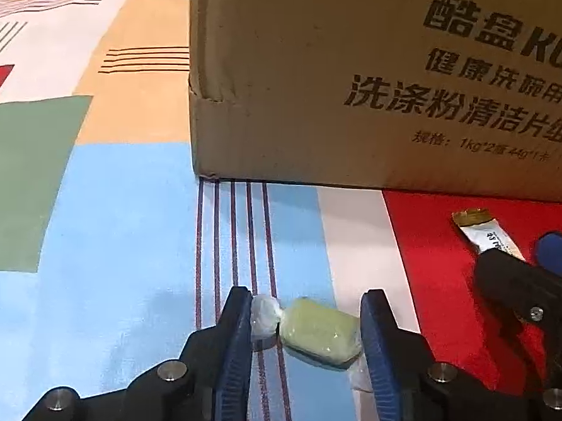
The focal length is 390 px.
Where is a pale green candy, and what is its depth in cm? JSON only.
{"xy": [323, 331], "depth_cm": 11.9}
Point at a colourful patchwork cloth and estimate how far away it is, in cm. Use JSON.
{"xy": [15, 230], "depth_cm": 12.6}
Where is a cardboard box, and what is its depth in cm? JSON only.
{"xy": [421, 2], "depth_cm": 9.6}
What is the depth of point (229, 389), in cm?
7.6
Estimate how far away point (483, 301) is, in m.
0.145
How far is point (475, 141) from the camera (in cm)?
14.5
